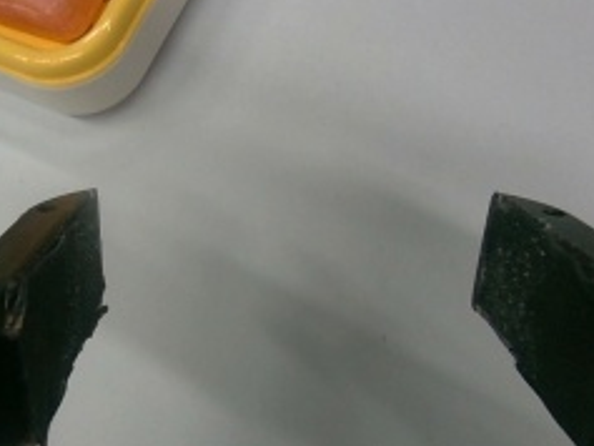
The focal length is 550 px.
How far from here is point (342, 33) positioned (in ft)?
0.626

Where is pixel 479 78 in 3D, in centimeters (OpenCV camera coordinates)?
(6.0, -4.8, 18.6)

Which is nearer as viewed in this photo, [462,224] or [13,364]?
[13,364]

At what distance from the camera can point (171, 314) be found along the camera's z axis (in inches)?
6.38

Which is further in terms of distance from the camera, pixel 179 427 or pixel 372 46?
pixel 372 46

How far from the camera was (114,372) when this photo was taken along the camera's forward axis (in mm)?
157

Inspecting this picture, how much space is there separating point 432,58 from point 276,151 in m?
0.062

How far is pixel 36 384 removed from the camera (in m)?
0.069

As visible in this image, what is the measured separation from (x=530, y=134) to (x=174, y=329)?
0.415 ft

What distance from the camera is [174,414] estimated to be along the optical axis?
0.154m

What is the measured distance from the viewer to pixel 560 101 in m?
0.183

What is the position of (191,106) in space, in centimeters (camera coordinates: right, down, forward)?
(-3.6, -4.0, 18.2)

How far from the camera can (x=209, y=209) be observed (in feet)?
0.563

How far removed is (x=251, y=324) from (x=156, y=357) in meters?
0.030

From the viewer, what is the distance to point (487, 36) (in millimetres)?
190

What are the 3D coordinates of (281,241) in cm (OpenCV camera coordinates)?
(-0.5, 0.6, 16.9)

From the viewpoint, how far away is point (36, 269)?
70 millimetres

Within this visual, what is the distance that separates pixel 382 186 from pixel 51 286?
0.119 metres

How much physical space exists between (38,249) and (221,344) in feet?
0.304

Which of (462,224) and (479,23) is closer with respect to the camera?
(462,224)

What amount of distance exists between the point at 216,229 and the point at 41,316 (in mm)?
100

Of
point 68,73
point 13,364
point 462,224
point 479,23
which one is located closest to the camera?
point 13,364

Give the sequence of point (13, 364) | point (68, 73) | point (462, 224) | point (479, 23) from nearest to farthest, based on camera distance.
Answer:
1. point (13, 364)
2. point (68, 73)
3. point (462, 224)
4. point (479, 23)
